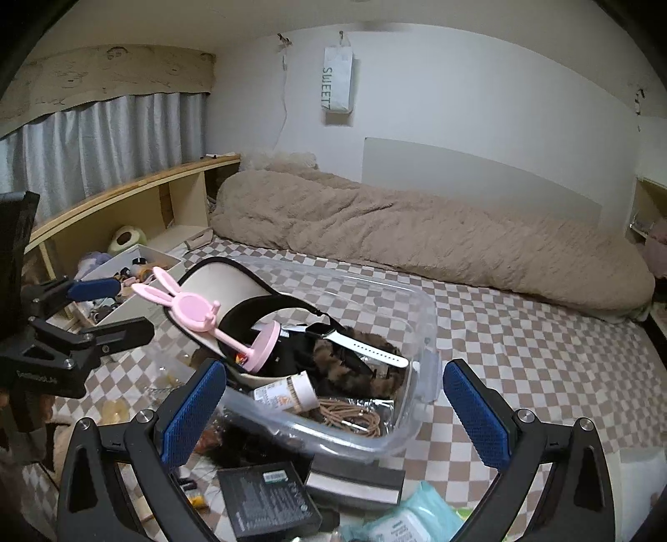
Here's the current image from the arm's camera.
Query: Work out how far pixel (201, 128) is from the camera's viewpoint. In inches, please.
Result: Close to 41.6 in.
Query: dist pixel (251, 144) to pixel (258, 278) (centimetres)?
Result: Estimated: 101.2 cm.
